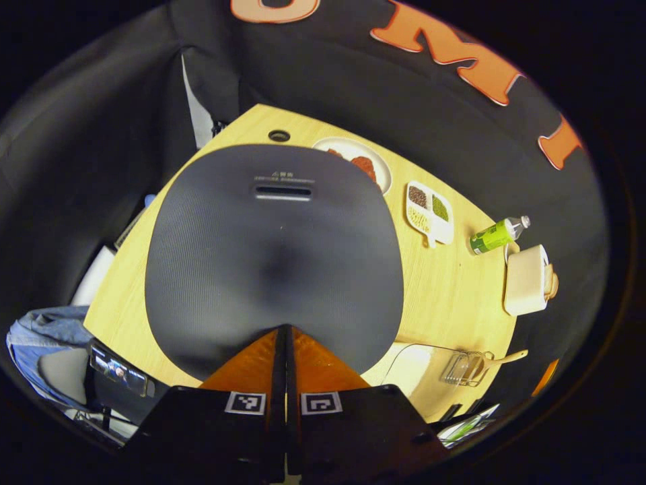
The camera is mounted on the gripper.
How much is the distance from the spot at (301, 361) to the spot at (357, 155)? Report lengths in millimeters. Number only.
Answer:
535
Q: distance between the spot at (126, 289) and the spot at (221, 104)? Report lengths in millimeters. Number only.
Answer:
912
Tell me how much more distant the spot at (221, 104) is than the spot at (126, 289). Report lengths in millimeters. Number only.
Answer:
435
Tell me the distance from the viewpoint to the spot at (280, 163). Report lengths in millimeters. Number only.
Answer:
175
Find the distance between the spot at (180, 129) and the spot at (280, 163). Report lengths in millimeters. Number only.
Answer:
1013
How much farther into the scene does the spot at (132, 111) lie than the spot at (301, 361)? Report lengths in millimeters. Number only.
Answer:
277
